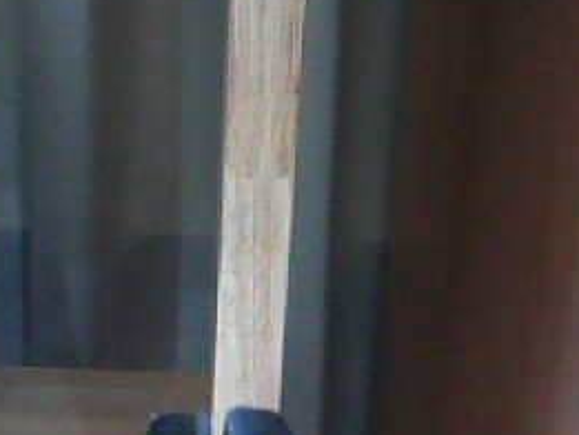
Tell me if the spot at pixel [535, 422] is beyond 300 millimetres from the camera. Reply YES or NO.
YES
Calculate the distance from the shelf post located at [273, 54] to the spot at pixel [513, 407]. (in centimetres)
29.3 centimetres
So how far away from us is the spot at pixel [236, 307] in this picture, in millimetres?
287 millimetres
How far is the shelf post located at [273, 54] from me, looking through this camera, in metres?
0.261 metres
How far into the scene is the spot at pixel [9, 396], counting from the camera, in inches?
23.0 inches
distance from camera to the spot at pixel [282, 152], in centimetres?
27.0 centimetres
